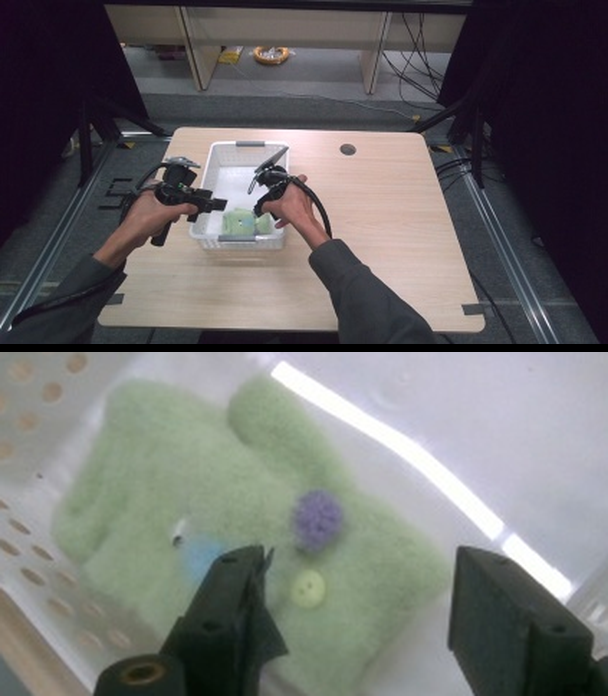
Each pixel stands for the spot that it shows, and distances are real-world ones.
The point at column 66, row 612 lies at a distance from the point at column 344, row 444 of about 11.5 centimetres.
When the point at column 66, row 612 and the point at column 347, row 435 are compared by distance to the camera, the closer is the point at column 66, row 612.
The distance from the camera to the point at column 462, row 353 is 19.5 centimetres.
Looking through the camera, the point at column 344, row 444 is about 19.8 centimetres away.
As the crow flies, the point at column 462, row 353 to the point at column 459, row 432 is 3.2 centimetres.
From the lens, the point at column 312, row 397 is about 20.4 centimetres away.
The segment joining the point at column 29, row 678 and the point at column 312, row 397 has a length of 16.1 centimetres.
